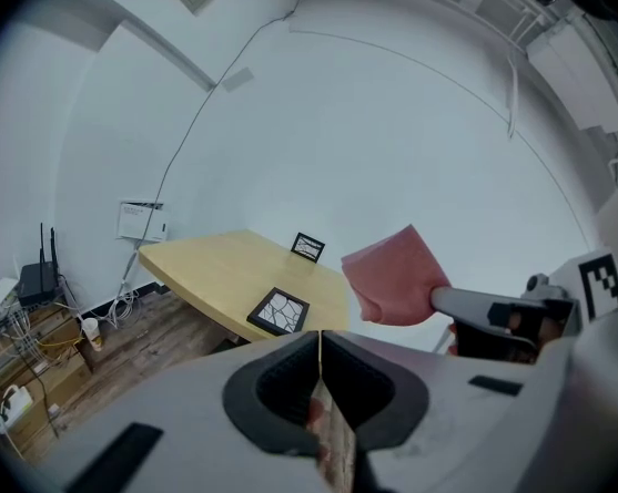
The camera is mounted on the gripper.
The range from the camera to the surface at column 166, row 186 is 82.9 centimeters.
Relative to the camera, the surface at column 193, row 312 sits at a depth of 101.5 centimeters.
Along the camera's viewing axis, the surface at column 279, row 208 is 84.0 centimeters out.
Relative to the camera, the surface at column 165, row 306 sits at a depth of 92.8 centimeters.
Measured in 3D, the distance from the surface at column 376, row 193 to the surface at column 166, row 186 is 121.3 centimeters.
